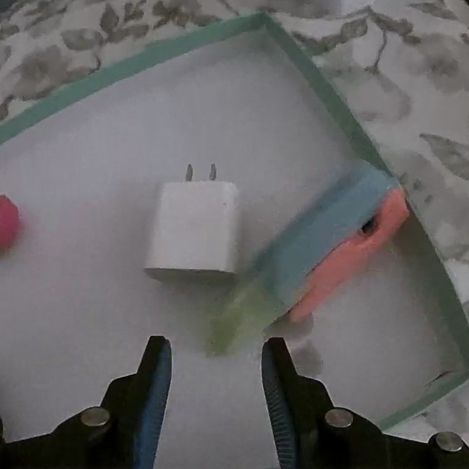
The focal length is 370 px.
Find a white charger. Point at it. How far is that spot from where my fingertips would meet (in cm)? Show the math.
Where the fingertips would meet: at (215, 350), depth ≈ 12.9 cm
White charger: at (197, 214), depth ≈ 16.1 cm
Ahead = object depth - fingertip depth = 16.1 - 12.9 = 3.2 cm
Right of the fingertips ≈ -0.8 cm
Down from the fingertips ≈ -5.1 cm
Straight-line distance = √(ahead² + right² + down²) = √(3.2² + (-0.8)² + (-5.1)²) = 6.1 cm
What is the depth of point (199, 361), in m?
0.17
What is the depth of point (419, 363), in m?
0.15
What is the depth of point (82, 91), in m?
0.21
